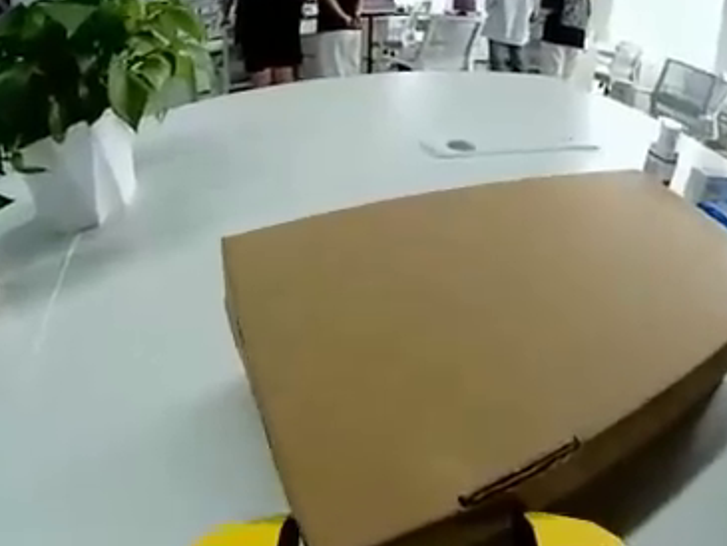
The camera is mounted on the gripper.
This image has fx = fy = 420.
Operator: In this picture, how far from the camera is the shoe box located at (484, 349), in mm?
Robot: 127 millimetres
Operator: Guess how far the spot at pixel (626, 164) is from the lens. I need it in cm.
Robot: 52.9 centimetres
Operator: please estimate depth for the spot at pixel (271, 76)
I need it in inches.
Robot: 100.9 inches
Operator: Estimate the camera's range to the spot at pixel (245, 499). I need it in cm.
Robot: 18.1 centimetres
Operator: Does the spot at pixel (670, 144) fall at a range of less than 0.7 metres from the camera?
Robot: yes
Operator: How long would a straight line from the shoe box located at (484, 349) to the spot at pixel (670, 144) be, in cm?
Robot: 36.4 centimetres
